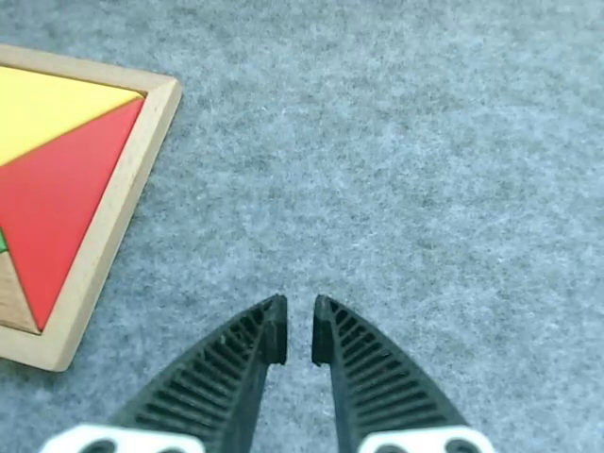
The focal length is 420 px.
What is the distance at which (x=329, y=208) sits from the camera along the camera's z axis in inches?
6.58

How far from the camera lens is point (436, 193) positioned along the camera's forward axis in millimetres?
167

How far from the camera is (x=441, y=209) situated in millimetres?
165

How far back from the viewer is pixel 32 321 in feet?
0.49

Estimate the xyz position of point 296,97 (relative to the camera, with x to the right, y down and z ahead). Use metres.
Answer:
(-0.007, -0.056, 0.184)

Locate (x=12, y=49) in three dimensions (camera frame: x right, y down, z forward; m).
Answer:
(-0.133, -0.078, 0.187)

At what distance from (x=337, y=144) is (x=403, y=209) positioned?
0.04m

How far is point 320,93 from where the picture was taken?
0.606 ft

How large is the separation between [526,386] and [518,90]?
119 millimetres

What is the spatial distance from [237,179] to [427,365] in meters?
0.10

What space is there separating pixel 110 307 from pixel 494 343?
0.456ft

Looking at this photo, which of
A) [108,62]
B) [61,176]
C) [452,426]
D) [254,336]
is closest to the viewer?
[452,426]

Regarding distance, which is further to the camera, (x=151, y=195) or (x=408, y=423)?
(x=151, y=195)

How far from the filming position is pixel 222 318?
0.509ft

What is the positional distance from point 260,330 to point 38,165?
12.2 cm

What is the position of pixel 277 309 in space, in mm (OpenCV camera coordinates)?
(-9, 22, 115)

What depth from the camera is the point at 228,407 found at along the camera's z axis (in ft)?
0.27

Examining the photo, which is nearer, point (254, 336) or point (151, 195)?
point (254, 336)

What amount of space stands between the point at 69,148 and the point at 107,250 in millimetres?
46

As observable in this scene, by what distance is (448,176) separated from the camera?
169mm

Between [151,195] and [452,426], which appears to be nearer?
[452,426]

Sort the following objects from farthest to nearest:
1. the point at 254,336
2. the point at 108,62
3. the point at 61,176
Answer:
the point at 108,62 > the point at 61,176 > the point at 254,336

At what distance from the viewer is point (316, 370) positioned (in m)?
0.15
